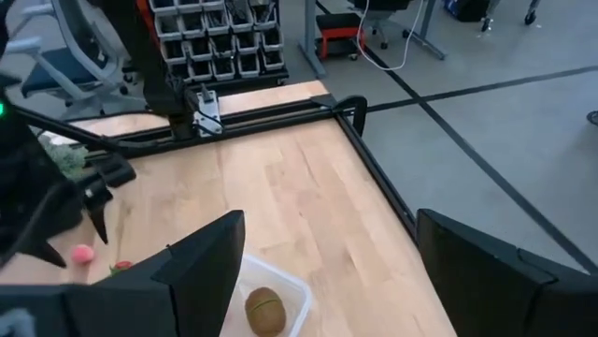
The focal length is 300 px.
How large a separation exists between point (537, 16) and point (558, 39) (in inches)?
25.16

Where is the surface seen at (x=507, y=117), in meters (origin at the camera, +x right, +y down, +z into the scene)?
(1.477, -0.372, 2.137)

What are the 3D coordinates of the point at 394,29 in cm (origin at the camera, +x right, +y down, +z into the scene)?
(99.9, -147.7, 317.9)

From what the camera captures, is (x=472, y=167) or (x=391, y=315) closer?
(x=391, y=315)

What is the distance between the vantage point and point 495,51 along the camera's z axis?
2870mm

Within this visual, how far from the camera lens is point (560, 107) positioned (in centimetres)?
220.9

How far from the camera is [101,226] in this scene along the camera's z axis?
1.210 feet

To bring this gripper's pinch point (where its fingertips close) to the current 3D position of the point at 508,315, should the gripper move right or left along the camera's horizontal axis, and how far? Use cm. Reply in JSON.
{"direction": "right", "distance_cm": 3.4}

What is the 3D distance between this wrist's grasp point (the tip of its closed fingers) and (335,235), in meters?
0.439

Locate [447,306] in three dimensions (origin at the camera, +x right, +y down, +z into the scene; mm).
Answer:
(43, 40, 87)

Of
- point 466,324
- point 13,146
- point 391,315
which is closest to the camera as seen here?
point 466,324

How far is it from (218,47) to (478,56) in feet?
7.679

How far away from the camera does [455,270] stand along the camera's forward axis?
8.2cm

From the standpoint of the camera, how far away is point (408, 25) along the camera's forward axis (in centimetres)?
314.5

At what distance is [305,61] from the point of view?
269.6cm

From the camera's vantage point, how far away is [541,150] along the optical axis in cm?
189.3

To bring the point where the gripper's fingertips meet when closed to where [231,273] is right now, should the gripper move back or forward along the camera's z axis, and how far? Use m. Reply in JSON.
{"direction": "back", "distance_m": 0.018}

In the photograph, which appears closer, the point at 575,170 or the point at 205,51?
the point at 575,170

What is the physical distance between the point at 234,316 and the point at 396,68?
263.9cm

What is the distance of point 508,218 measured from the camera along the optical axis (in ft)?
5.019

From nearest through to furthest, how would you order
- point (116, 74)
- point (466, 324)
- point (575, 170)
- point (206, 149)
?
point (466, 324) → point (206, 149) → point (575, 170) → point (116, 74)

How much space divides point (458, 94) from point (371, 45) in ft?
3.404

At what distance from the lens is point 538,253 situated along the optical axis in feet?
4.562

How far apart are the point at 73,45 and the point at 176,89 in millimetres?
1538

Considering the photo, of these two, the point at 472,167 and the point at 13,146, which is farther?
the point at 472,167

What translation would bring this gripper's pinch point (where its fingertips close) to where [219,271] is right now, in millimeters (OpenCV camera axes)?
(-32, 9, -28)

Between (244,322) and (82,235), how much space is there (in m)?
0.344
